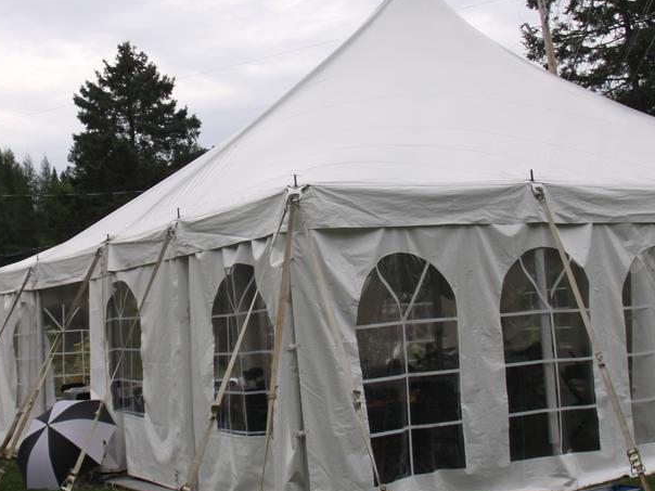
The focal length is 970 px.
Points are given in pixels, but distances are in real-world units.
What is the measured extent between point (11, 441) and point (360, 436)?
12.6 ft

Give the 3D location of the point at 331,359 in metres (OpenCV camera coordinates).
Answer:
(0.02, 0.75, 6.47)

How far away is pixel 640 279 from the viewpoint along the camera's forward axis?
7.91m

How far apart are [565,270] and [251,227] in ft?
7.18

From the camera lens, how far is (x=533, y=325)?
24.3 feet

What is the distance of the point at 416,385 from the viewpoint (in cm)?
696

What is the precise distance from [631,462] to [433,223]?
2.02 metres

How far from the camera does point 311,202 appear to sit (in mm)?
6522

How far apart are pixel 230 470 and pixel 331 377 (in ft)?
4.61

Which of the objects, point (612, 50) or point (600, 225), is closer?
point (600, 225)

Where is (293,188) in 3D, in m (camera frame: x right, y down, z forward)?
(-0.23, -0.38, 6.49)

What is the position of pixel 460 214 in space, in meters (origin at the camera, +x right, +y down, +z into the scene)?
(0.93, -0.22, 7.04)

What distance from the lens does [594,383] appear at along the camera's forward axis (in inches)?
296

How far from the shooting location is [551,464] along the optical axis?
23.8 feet

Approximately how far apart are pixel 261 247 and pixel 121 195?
3111 centimetres

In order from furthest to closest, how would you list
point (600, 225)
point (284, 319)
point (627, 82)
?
point (627, 82) → point (600, 225) → point (284, 319)

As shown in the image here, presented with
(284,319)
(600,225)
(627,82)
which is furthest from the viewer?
(627,82)

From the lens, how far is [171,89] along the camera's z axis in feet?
129

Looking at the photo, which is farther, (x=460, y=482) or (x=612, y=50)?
(x=612, y=50)

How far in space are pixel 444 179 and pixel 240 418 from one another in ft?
7.69

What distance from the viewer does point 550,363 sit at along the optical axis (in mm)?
7410

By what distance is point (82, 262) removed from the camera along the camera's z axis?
9.72 meters
